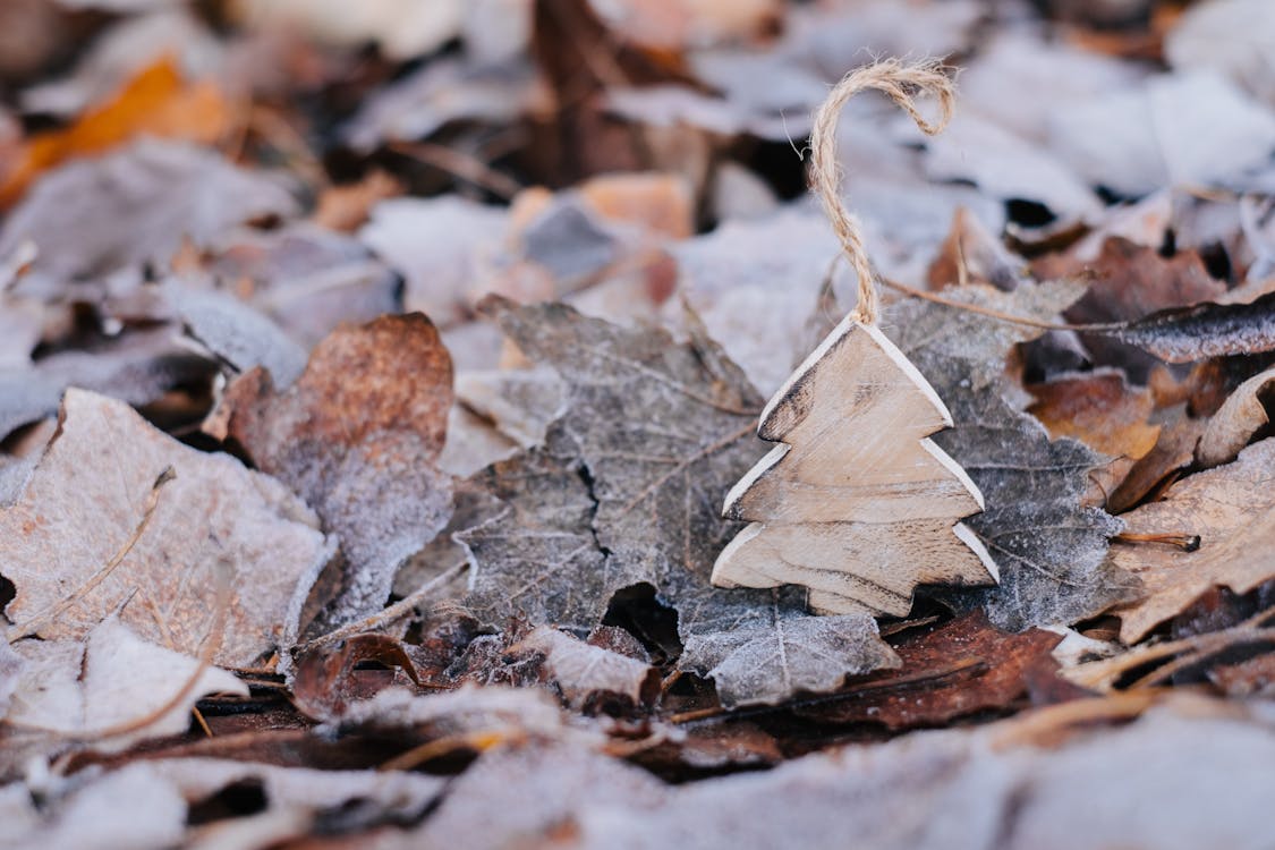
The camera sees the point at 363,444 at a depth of 0.387 m.
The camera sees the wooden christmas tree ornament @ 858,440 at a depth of 0.331 m.
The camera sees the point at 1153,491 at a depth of 0.360 m.
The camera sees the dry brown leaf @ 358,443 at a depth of 0.387 m.
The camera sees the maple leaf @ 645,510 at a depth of 0.363 m.
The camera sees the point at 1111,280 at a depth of 0.396 m.
